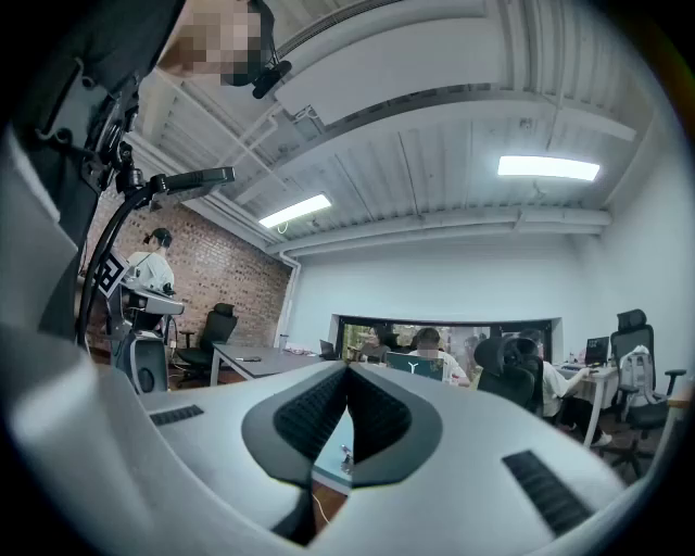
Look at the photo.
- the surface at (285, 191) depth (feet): 7.1
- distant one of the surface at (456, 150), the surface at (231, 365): surface at (456, 150)
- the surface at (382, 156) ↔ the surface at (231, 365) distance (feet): 7.9
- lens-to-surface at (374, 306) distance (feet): 8.3
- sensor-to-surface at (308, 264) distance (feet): 11.2
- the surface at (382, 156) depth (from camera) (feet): 5.2
